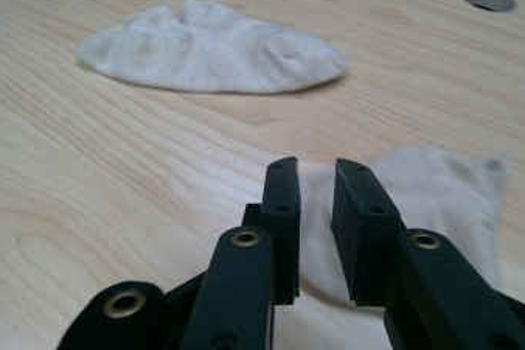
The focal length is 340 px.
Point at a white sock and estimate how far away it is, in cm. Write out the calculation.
Pixel: (212, 52)
Edge pixels: (95, 34), (345, 62)
Apparent span = √((345 - 95)² + (62 - 34)²) = 252 px
Physical span ≈ 18.1 cm
Depth = focal length × physical span / apparent span = 340 × 18.1 / 252 = 24.4 cm
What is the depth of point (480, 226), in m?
0.139
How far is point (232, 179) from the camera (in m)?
0.174
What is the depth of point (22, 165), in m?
0.174
